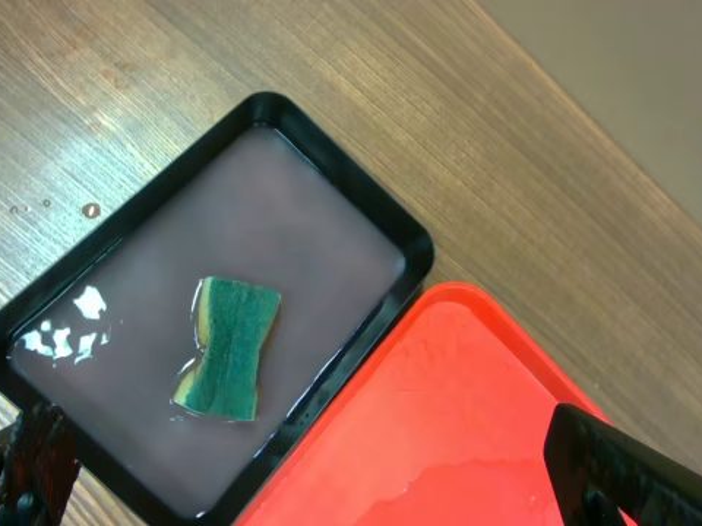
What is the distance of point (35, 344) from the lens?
11.36 inches

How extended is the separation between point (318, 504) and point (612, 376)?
0.961 feet

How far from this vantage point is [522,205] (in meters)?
0.464

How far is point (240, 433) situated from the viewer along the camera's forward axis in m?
0.322

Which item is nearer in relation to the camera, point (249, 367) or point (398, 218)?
point (249, 367)

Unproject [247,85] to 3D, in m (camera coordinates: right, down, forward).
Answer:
(-0.087, -0.150, 0.394)

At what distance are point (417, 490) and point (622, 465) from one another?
31.5 cm

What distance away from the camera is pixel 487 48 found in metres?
0.499

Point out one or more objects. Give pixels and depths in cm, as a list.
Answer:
- black tray [157, 278]: 32.7 cm

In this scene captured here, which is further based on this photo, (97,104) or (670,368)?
(670,368)

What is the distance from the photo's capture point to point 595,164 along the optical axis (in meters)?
0.509

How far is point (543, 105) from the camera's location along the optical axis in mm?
505

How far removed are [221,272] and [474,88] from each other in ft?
1.025

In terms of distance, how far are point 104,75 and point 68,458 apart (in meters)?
0.347

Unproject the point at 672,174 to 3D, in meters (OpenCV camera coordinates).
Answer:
(0.328, -0.091, 0.512)

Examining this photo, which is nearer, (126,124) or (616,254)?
(126,124)

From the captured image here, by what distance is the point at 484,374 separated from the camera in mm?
401

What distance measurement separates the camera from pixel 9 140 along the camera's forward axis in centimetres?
31.5
